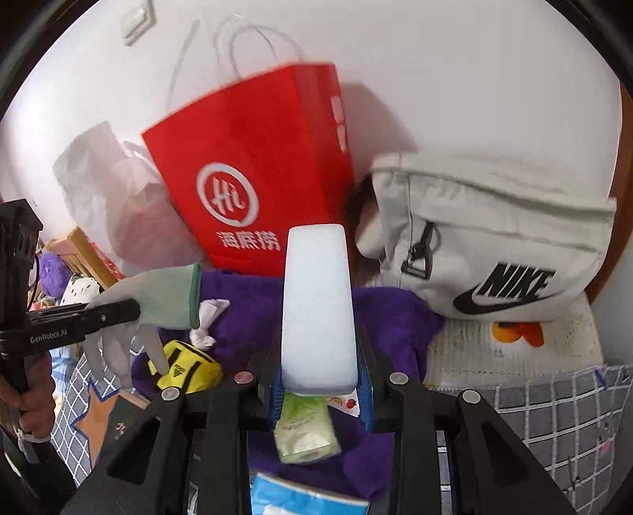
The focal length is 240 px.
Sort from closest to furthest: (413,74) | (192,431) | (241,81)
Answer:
1. (192,431)
2. (241,81)
3. (413,74)

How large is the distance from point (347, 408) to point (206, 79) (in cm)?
46.8

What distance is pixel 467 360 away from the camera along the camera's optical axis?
0.736ft

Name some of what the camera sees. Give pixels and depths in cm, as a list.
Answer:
- yellow pouch (190, 370): 24.2 cm
- white foam sponge block (316, 309): 10.5 cm
- pale canvas bag (494, 246): 18.8 cm

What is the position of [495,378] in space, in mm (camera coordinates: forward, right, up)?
(198, 190, -119)

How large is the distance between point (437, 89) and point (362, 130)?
0.12 meters

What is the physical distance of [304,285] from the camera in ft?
0.36

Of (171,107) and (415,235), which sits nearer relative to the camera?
(415,235)

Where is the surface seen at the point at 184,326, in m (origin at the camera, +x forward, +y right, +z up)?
(0.180, -0.116, -0.048)

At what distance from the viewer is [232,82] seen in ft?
0.83

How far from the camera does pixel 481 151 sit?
245 millimetres

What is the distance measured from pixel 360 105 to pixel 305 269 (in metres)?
0.26

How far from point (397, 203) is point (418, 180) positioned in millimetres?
34

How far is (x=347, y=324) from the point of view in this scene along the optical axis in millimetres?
101

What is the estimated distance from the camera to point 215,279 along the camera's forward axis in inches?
13.58

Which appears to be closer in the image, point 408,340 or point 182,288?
point 182,288

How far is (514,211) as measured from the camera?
173mm

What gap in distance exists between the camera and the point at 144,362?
254 millimetres
